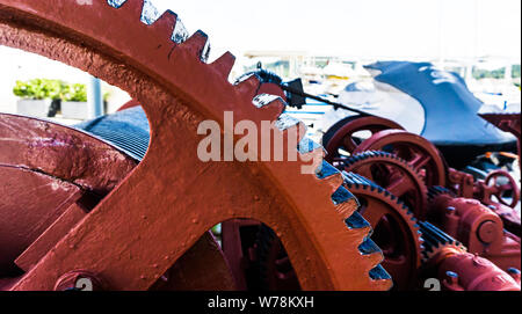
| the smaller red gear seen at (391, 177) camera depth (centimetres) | 262.1 |
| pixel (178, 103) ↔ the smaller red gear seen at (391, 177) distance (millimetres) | 1614 |
